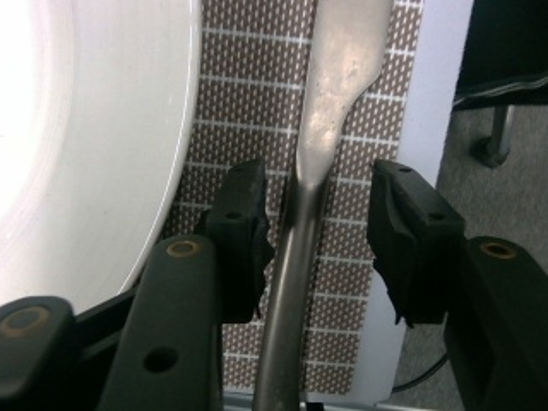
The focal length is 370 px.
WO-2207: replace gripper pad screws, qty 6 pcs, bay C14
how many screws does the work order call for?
6 pcs
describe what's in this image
A black two-jaw gripper is open around a silver metal knife lying on a brown-and-white woven mat beside a white plate, with a grey floor visible off the table's edge.
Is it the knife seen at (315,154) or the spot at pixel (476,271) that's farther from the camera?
knife seen at (315,154)
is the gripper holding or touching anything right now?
Nothing clearly gripped; jaws are open around a metal knife
